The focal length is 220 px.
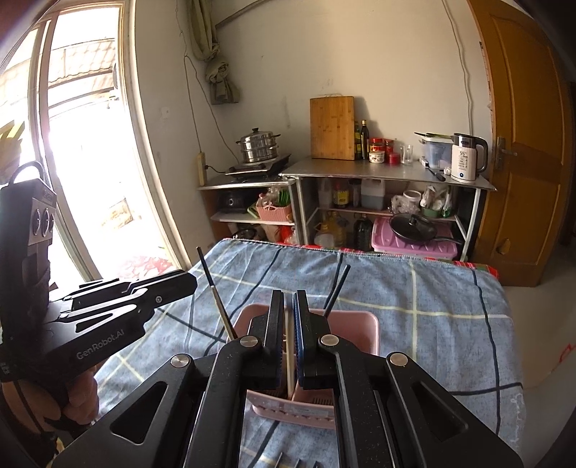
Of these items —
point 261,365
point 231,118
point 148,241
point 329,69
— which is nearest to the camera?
point 261,365

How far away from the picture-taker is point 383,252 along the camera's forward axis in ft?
3.871

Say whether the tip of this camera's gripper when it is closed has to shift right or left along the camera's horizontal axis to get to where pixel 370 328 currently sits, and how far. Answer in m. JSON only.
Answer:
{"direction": "right", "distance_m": 0.085}

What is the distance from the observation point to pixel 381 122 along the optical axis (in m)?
1.204

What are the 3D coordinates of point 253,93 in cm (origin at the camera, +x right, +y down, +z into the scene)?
(-25.1, -113.8, 140.6)

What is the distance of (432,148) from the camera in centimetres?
97.2

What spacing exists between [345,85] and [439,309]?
143.4 cm

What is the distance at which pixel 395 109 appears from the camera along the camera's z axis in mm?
1111

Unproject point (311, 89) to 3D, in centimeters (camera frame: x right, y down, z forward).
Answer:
(17.5, -105.4, 125.9)

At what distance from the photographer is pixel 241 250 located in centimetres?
60.3

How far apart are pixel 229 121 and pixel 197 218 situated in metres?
0.839

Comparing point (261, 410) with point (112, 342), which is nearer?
point (112, 342)

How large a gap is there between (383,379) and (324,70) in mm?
1639

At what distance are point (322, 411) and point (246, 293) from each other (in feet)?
1.049

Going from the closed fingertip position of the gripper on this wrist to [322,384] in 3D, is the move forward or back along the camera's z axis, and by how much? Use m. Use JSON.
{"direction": "back", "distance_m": 0.064}

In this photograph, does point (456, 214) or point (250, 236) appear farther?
point (250, 236)

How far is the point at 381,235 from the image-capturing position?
4.127 feet

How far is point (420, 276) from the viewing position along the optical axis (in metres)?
0.403

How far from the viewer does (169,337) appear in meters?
0.371

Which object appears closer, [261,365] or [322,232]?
[261,365]

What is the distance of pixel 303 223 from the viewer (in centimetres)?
135.1

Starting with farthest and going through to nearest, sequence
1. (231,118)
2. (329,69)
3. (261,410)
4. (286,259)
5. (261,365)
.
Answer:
(231,118), (329,69), (286,259), (261,410), (261,365)

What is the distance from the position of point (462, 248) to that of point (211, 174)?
1764 mm

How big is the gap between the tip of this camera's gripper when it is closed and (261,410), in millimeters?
216

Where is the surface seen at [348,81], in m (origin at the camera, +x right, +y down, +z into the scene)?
(0.409, -1.058, 1.135)

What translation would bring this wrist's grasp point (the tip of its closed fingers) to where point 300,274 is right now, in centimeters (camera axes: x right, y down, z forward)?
(3.0, 3.5, 35.6)

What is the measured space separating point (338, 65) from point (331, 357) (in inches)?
63.73
